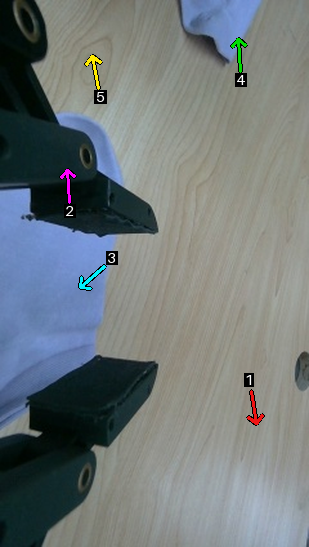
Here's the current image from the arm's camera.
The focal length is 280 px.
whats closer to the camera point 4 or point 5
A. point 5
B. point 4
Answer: A
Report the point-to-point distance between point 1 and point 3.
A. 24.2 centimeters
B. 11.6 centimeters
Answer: A
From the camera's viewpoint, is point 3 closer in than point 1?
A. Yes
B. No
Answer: A
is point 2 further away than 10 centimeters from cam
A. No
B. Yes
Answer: A
